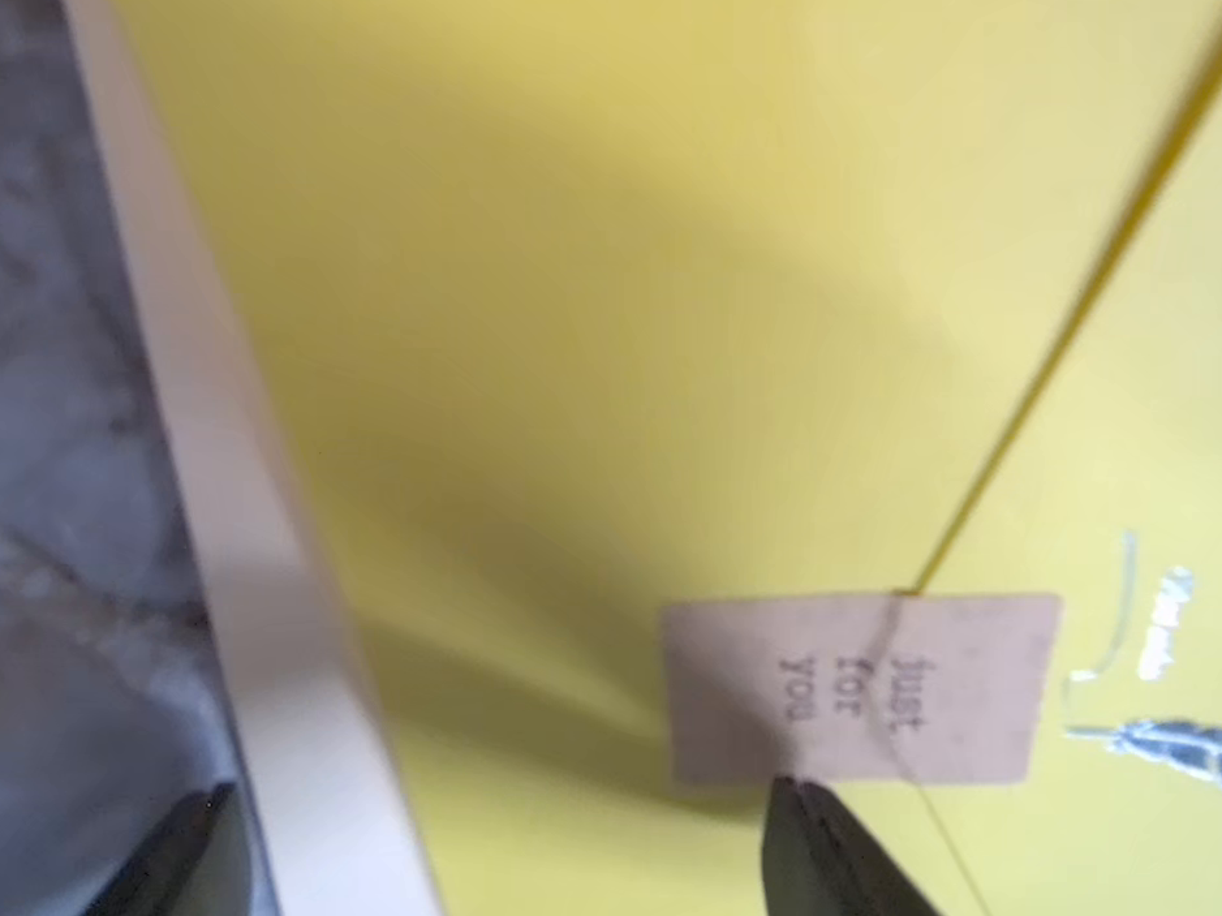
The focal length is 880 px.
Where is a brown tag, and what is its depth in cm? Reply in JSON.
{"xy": [868, 686], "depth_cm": 10.3}
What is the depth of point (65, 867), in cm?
9.3
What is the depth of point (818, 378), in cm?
8.5
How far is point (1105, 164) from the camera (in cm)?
7.3
